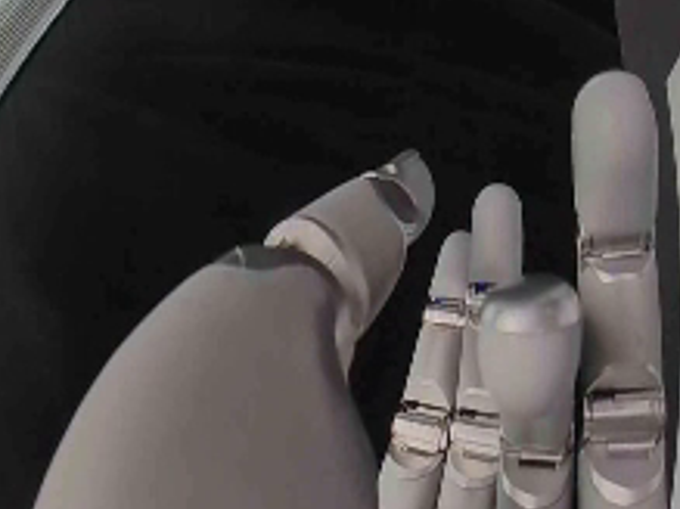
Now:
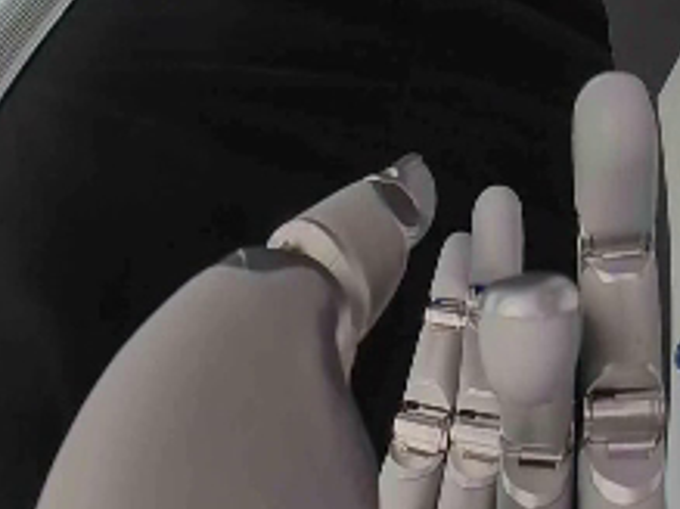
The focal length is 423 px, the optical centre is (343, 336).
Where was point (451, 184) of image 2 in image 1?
[457, 177]
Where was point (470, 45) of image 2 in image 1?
[475, 32]
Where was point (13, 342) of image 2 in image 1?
[17, 338]
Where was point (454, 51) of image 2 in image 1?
[459, 38]
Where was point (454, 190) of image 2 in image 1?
[460, 183]
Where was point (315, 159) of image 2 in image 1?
[318, 149]
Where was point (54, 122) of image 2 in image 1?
[56, 116]
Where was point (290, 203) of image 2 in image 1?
[291, 198]
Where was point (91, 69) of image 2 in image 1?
[93, 63]
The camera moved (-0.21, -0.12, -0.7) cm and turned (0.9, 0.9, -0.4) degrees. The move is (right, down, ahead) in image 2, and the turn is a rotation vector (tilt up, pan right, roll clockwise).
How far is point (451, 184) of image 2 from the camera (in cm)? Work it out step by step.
Match in image 1: (457, 177)
Lens distortion: too large to triangulate
Estimated depth ~ 66.1 cm
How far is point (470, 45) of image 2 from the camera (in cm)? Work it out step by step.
Match in image 1: (475, 32)
Lens distortion: too large to triangulate
Estimated depth ~ 74.5 cm
